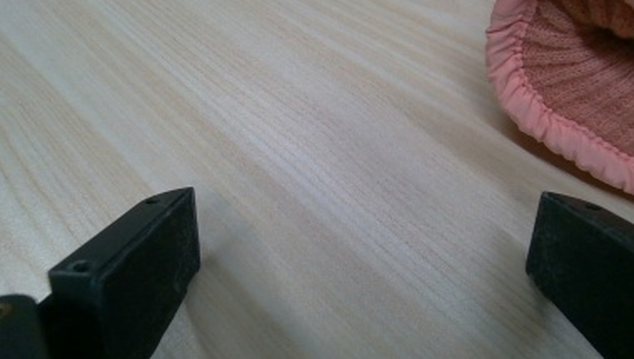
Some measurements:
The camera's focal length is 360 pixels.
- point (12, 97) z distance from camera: 5 inches.
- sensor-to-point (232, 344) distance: 4 inches.
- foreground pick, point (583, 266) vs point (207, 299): Point (583, 266).
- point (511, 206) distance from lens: 4 inches.
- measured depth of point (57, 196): 4 inches.
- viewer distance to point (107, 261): 2 inches.
